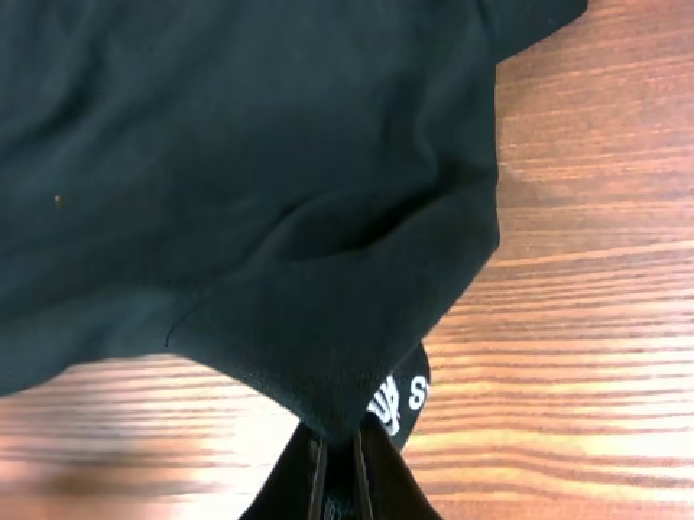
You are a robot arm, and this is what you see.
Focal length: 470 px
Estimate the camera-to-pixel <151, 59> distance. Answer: 27.8cm
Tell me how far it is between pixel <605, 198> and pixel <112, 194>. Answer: 28.9cm
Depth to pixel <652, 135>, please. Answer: 23.6cm
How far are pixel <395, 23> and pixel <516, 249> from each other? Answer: 13.8cm
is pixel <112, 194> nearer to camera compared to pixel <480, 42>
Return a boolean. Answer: False
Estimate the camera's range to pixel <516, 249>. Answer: 26.1cm
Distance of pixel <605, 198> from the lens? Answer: 24.6cm
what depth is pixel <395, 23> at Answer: 24.6cm
